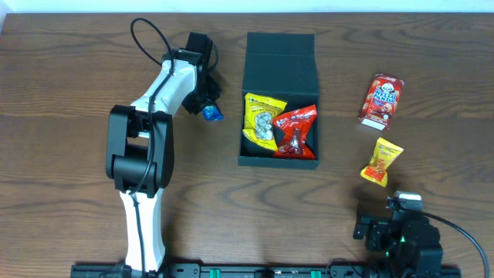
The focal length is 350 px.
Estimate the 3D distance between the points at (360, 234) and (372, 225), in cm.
5.0
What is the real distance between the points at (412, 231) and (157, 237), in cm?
45.3
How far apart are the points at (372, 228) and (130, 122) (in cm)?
48.7
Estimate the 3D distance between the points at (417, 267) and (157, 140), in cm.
45.1
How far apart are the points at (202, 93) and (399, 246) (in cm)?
52.1
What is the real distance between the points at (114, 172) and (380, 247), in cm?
52.4
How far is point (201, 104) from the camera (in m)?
0.88
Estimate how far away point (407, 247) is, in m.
0.57
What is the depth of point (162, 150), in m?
0.54
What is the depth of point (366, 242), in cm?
70.5
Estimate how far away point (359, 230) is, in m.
0.71
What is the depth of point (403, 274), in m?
0.60
